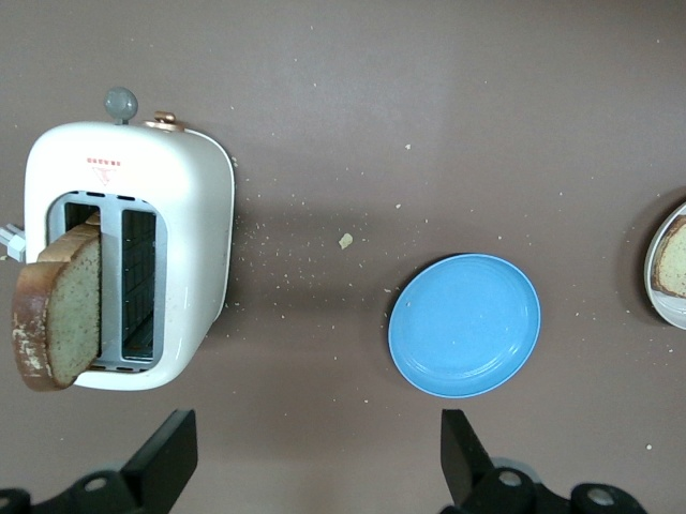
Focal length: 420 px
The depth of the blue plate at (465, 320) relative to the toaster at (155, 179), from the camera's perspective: farther.
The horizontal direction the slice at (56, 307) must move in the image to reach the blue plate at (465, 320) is right.
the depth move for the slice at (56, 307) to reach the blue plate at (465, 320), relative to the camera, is farther
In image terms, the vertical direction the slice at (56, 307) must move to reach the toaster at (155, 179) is up.
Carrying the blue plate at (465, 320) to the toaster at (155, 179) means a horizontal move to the left in the frame.
